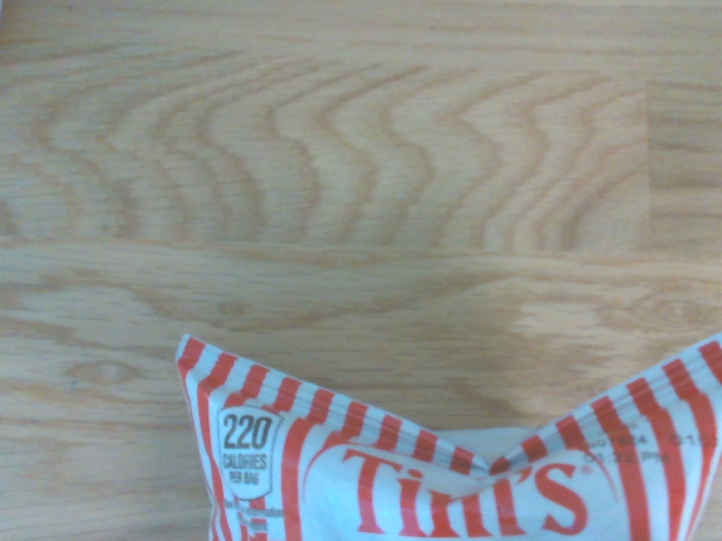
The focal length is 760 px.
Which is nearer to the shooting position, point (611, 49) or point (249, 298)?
point (249, 298)

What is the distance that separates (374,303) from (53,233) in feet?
0.27

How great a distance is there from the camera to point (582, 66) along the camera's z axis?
0.22 meters

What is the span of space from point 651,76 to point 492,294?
0.260ft

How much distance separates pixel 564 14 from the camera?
0.22 metres

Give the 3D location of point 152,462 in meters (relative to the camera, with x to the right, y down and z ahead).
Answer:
(-0.051, 0.047, 0.190)

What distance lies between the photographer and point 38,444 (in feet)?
0.61

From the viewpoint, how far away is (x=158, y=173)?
0.645ft

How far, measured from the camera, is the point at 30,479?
186mm

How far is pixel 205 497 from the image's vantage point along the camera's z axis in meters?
0.19

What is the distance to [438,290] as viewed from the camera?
20.5 centimetres

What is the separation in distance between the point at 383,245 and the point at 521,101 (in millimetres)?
57

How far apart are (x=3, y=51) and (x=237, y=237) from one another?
0.07 m

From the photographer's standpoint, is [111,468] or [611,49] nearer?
[111,468]

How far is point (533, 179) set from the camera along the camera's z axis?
0.21 metres

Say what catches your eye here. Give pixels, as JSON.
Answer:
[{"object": "chip bag", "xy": [472, 500]}]

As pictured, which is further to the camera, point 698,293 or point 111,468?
point 698,293

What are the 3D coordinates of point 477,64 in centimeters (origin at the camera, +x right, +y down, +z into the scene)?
(3.2, -5.7, 21.2)
